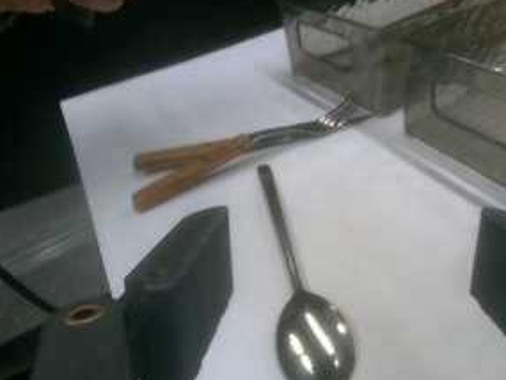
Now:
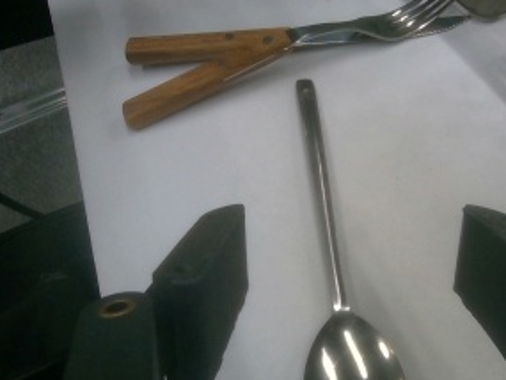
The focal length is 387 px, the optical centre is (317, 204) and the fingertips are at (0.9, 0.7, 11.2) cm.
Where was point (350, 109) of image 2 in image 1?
[297, 178]
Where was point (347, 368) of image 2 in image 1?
[311, 342]
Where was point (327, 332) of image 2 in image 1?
[290, 314]
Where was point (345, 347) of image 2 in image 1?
[307, 326]
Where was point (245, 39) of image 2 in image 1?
[219, 144]
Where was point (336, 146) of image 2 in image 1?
[289, 201]
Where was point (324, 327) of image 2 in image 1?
[286, 308]
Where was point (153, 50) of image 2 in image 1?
[154, 158]
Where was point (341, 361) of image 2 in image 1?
[305, 337]
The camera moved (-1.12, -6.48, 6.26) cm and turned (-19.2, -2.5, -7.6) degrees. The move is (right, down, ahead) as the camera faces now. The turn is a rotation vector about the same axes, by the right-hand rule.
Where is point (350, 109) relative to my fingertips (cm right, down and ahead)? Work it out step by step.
Match in image 1: (297, 178)
Lens distortion: small
Without the rotation = (297, 178) rotated by (19.2, 2.5, 7.6) degrees = (326, 38)
Shift in y = 38 - 109 = -71 px
Pixels from centre = 38 - 204 = -166 px
Depth = (focal length * move down - pixels from centre * move ahead) / shift = (387 * (-6.48) - (-166) * 6.26) / (-71) = (-2507.76 - (-1039.16)) / (-71) = -1468.6 / (-71) = 20.7 cm
Right of the camera = (x - centre x) * depth / focal length = (350 - 317) * 20.7 / 387 = 1.8 cm
Down from the camera = (y - centre y) * depth / focal length = (109 - 204) * 20.7 / 387 = -5.1 cm
Offset = (right, down, depth) - fingertips = (1.8, -5.1, 20.7) - (0.9, 0.7, 11.2) = (0.9, -5.8, 9.5) cm
Between the fingers? no
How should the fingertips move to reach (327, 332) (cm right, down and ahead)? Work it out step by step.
Match in image 1: (290, 314)
Lens distortion: small
Without the rotation = (290, 314) rotated by (19.2, 2.5, 7.6) degrees = (302, 178)
Shift in y = 178 - 332 = -154 px
Pixels from centre = 178 - 204 = -26 px
Depth = (focal length * move down - pixels from centre * move ahead) / shift = (387 * (-6.48) - (-26) * 6.26) / (-154) = (-2507.76 - (-162.76)) / (-154) = -2345 / (-154) = 15.2 cm
Right of the camera = (x - centre x) * depth / focal length = (327 - 317) * 15.2 / 387 = 0.4 cm
Down from the camera = (y - centre y) * depth / focal length = (332 - 204) * 15.2 / 387 = 5.0 cm
Offset = (right, down, depth) - fingertips = (0.4, 5.0, 15.2) - (0.9, 0.7, 11.2) = (-0.5, 4.3, 4.0) cm
Between the fingers? no
